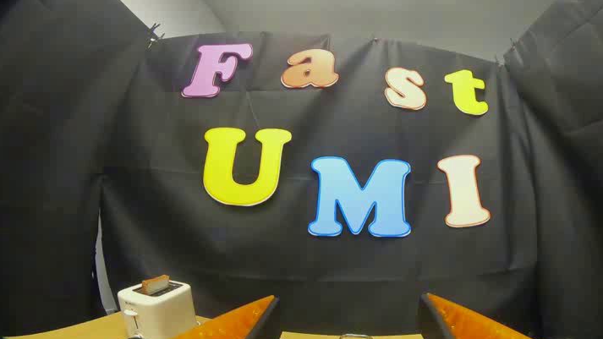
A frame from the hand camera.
Does the white toaster sit beyond the 0.2 meters mark from the camera? Answer yes or no. Answer: yes
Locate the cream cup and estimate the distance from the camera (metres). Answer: not in this picture
